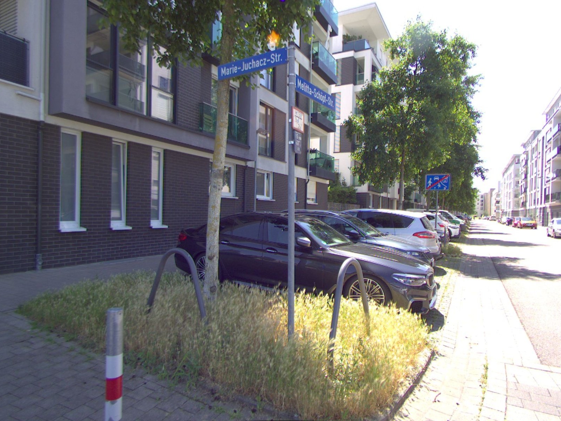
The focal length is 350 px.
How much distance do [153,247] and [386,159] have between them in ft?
32.4

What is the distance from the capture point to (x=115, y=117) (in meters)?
8.36

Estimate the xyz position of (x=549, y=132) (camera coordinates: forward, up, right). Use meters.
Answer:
(46.12, 10.08, 36.43)

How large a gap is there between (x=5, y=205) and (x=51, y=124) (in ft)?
6.22

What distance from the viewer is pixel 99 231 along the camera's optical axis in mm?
8620

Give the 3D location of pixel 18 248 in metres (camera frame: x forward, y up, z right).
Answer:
(7.11, -0.74, -5.34)

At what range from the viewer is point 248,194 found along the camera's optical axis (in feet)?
47.1

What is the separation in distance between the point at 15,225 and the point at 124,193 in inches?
106

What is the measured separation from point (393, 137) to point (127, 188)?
1220 centimetres

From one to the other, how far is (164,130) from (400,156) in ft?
33.9

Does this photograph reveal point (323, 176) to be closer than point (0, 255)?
No

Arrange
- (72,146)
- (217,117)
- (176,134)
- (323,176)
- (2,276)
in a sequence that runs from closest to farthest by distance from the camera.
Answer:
(217,117), (2,276), (72,146), (176,134), (323,176)

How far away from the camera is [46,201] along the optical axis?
754 cm

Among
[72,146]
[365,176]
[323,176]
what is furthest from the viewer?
[323,176]

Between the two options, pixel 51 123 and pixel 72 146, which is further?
pixel 72 146

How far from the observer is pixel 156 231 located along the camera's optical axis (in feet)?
33.4

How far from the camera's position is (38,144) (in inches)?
288

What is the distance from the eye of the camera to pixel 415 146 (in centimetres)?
1391

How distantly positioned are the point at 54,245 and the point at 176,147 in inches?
171

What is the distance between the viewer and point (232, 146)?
40.6 feet

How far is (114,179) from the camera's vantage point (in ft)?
30.2

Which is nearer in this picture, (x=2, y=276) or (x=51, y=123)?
(x=2, y=276)

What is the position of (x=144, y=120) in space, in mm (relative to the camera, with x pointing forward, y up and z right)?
(9059, 2253, -3535)
